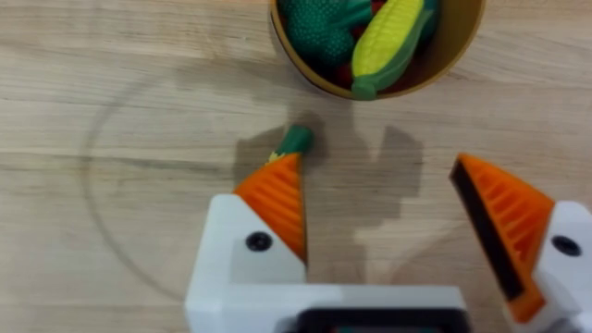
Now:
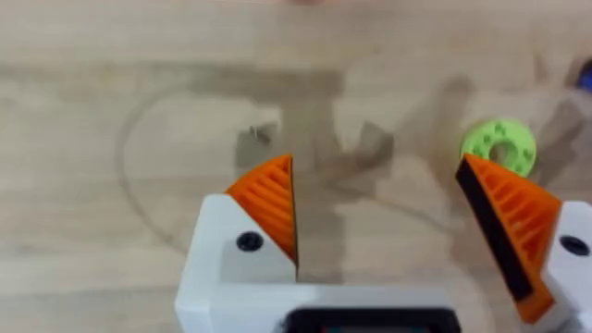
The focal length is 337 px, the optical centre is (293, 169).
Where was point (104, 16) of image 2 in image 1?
[77, 99]
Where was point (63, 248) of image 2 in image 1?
out of view
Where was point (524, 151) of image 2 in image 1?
out of view
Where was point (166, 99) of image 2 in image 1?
[150, 208]
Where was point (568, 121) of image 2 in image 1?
out of view
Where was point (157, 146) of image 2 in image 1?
[132, 267]
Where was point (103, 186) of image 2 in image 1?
[55, 314]
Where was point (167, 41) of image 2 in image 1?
[158, 136]
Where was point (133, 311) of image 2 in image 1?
out of view
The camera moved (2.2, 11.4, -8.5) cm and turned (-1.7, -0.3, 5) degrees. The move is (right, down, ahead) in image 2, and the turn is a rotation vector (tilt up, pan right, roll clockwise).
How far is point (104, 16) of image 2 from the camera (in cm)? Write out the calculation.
Same point in image 1: (77, 99)
Lens distortion: small
Without the rotation = (77, 99) rotated by (1.7, 0.3, -5) degrees = (73, 108)
Parallax in y = 108 - 16 = 92 px
Pixels from centre = 108 - 169 = -61 px
Depth = (focal length * move down - pixels from centre * move ahead) / parallax = (337 * 11.4 - (-61) * (-8.5)) / 92 = (3841.8 - 518.5) / 92 = 3323.3 / 92 = 36.1 cm
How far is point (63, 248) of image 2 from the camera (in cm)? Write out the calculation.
Same point in image 1: out of view, so can't triangulate
Depth ~ 38.0 cm
